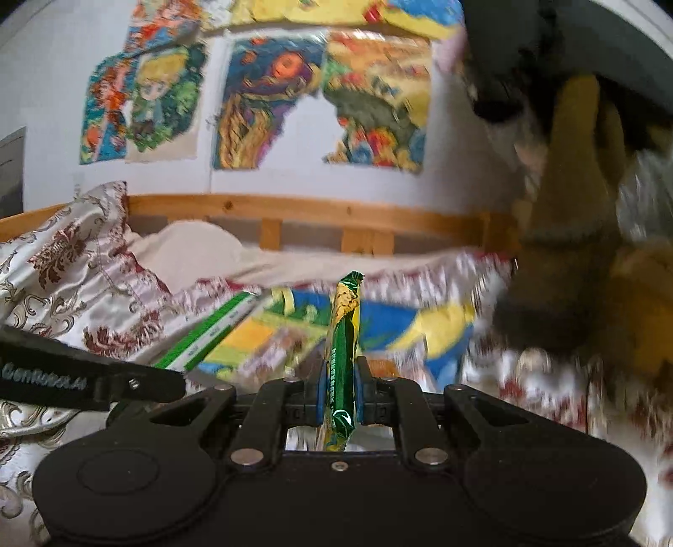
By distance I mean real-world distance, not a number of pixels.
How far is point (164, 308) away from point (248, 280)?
173 mm

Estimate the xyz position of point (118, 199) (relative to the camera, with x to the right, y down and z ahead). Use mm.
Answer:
(-561, -231, 626)

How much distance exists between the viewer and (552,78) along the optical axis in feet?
0.86

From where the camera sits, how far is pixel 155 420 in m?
0.07

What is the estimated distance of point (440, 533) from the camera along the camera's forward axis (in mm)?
35

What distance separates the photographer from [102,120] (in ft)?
2.20

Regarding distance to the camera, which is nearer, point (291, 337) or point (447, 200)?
point (291, 337)

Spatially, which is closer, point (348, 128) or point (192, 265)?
point (192, 265)

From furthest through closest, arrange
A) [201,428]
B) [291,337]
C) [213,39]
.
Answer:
[213,39], [291,337], [201,428]

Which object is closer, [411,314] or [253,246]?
[411,314]

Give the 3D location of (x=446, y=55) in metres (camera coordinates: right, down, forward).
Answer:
(0.187, -0.415, 0.417)

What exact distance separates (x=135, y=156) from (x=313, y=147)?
52.9 cm

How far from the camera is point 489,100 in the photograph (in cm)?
31.8

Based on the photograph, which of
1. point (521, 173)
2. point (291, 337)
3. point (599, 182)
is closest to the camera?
point (599, 182)

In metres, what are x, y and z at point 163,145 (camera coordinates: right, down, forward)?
(-0.485, -0.398, 0.698)

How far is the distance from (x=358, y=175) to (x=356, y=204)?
3.67 inches

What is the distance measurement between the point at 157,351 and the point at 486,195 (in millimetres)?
758

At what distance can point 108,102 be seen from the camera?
0.65m

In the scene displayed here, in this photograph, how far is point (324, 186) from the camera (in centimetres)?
72.3

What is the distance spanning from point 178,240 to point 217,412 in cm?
65.6

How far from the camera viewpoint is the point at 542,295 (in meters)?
0.30

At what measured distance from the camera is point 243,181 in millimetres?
728

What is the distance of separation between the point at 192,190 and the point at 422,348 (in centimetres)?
70.2
